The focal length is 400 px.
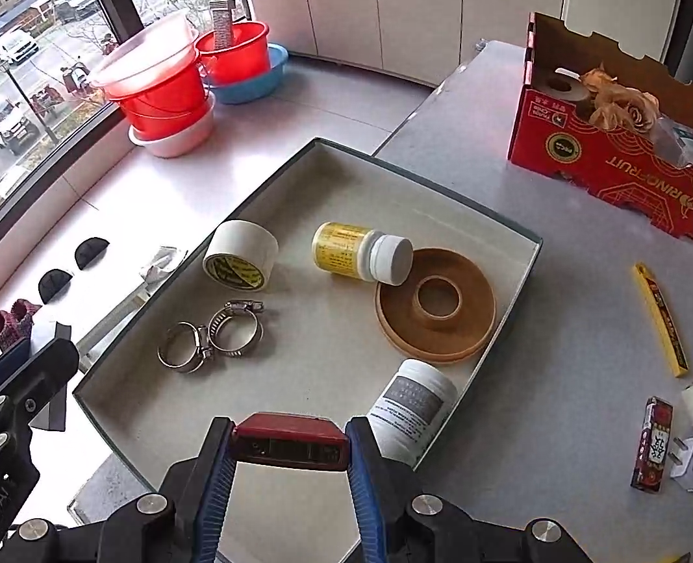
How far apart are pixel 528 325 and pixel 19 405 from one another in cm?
29.8

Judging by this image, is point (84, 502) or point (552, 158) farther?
point (552, 158)

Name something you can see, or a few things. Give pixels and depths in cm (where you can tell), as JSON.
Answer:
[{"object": "tape roll", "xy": [239, 256], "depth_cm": 25.1}, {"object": "table", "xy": [579, 337], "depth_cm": 25.9}, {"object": "shallow tray", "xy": [534, 265]}, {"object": "small red box", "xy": [290, 441], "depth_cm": 10.4}]

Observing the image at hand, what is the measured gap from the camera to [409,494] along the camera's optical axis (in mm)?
80

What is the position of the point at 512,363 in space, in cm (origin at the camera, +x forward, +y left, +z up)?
(25.3, -11.4, -5.3)

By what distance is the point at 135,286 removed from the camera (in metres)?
0.73

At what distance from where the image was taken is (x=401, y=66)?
1.26m

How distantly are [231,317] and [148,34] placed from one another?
1269mm

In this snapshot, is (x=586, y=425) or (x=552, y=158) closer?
(x=586, y=425)

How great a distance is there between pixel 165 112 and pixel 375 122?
26.34 inches

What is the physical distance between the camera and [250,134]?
126.4 cm

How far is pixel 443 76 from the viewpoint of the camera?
1196 millimetres

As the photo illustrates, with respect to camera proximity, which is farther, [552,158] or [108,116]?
[108,116]

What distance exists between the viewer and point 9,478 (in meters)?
0.07

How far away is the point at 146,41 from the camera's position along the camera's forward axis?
873 millimetres

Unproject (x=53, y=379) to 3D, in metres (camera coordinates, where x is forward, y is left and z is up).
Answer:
(0.123, 0.115, -0.036)

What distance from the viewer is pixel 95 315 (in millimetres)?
704

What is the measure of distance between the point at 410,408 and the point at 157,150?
1.31m
